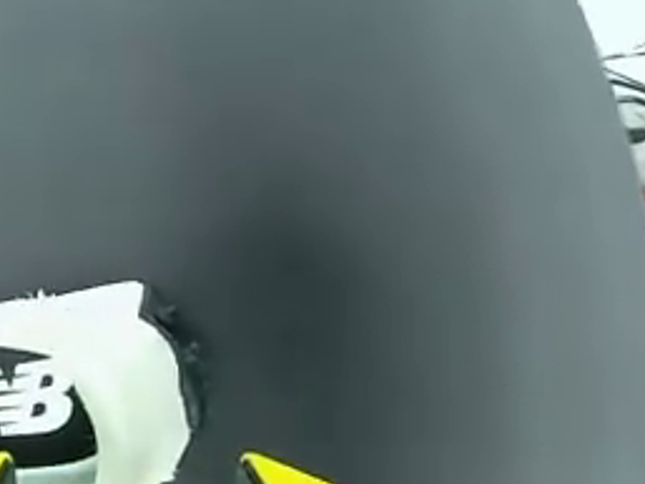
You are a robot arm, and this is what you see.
As seen in the photo, which lies farther from the camera: the surface at (503, 139) or the surface at (41, 8)?
The surface at (503, 139)
Depth reading at the surface at (460, 337)? Spell it out.
Twenty-seven centimetres
What is the depth value of the surface at (81, 129)? Spell it out.
Twenty-four centimetres
distance from the surface at (304, 377) to the surface at (41, 8)? Spell it out.
Twenty-four centimetres
Estimate depth: the surface at (267, 206). Spell it out.
Twenty-five centimetres
